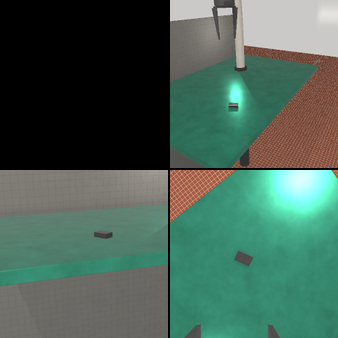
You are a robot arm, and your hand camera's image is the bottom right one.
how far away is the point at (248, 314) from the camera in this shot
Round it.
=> roughly 19 inches
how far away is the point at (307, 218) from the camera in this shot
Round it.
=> roughly 18 inches
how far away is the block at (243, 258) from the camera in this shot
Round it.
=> roughly 18 inches
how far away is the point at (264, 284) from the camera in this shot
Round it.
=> roughly 18 inches
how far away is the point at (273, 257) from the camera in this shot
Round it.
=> roughly 18 inches
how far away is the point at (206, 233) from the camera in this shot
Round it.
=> roughly 18 inches
